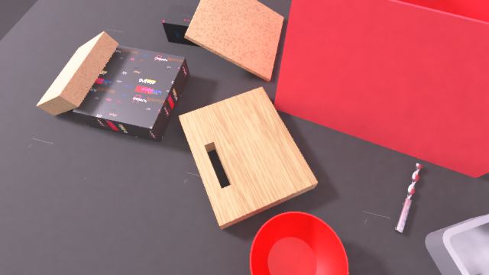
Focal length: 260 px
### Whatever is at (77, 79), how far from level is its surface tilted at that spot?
56°

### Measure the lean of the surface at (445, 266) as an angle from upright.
0°

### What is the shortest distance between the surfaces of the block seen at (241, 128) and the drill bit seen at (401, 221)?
92 millimetres

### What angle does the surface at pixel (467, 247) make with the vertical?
90°

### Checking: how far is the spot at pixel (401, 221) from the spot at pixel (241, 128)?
200 millimetres

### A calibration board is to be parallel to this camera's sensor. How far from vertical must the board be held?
62°

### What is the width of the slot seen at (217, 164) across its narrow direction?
12 millimetres

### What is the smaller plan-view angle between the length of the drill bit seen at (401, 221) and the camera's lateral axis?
59°

